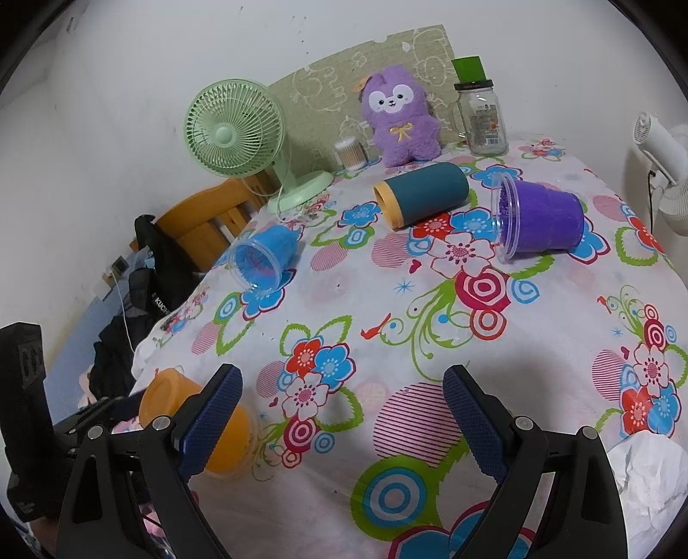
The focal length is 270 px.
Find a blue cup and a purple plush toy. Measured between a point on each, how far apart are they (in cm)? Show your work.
Blue cup: at (273, 247), depth ~ 30.7 cm
Purple plush toy: at (392, 101), depth ~ 39.9 cm
Offset across the image ~ 35.7 cm
Depth offset = 39.9 - 30.7 = 9.2 cm
Distance = sqrt(offset across the image**2 + depth offset**2) = sqrt(35.7**2 + 9.2**2) = 36.9 cm
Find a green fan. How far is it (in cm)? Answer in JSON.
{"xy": [235, 121], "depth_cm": 37.7}
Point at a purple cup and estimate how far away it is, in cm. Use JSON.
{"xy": [536, 218], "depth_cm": 15.7}
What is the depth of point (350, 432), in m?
0.161
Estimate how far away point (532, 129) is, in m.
0.390
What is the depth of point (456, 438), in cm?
12.9
